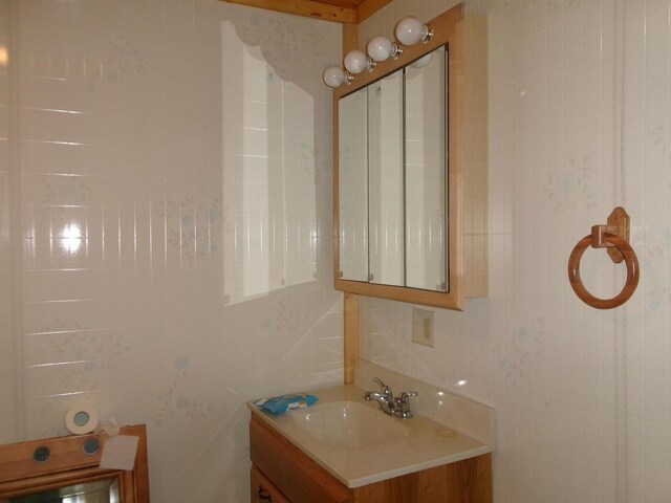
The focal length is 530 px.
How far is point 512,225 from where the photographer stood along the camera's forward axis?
144cm

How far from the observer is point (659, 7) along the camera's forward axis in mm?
1071

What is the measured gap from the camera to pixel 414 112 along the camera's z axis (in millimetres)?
1663

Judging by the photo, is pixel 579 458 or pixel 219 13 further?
pixel 219 13

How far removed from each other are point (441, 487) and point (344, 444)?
0.49 metres

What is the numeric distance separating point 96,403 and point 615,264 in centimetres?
160

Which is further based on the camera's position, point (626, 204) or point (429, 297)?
point (429, 297)

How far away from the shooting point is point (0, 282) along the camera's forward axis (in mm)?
1632

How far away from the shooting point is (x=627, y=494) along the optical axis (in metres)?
1.15

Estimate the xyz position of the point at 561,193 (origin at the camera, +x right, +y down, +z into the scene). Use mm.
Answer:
(553, -142, 1301)

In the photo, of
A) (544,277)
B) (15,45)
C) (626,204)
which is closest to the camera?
(626,204)

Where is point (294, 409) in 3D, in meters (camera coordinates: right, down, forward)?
(-0.15, 0.55, 1.87)

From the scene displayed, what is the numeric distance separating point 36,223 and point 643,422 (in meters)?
1.75

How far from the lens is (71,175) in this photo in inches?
67.7

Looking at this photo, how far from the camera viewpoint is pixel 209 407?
1.94 metres

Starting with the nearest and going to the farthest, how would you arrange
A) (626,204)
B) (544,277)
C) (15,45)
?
1. (626,204)
2. (544,277)
3. (15,45)

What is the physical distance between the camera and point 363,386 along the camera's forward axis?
6.94 feet

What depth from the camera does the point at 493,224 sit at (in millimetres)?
1499

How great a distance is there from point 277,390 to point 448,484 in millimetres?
812

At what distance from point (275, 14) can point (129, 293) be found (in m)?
1.17

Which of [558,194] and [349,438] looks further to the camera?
[349,438]

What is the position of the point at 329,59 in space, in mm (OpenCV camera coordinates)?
(-23, -776, 2145)

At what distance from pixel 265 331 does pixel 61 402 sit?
720 millimetres
